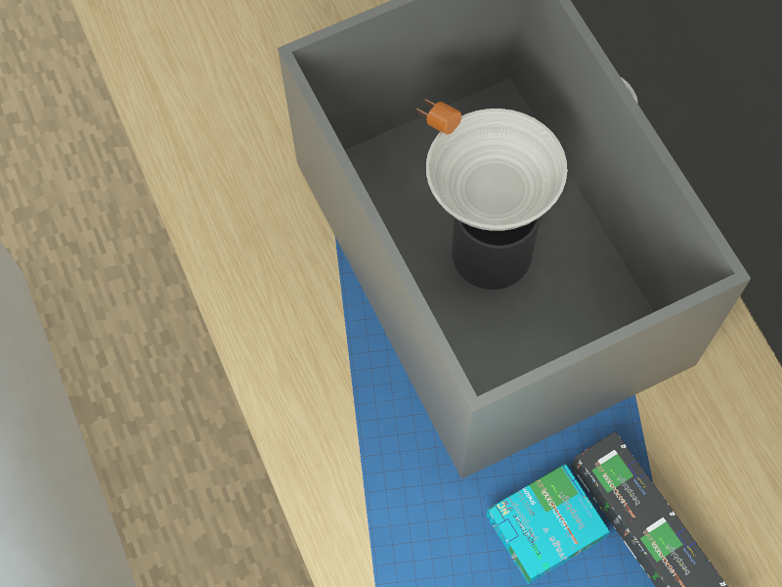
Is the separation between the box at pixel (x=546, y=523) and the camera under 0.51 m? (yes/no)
no
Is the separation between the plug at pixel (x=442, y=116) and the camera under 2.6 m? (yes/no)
yes
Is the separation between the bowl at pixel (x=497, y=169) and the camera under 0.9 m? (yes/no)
no
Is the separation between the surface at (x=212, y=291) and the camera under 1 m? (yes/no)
no
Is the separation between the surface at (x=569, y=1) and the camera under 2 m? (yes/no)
yes
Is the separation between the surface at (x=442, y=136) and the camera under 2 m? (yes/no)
yes
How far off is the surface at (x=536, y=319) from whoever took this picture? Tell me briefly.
The depth is 1.29 m.
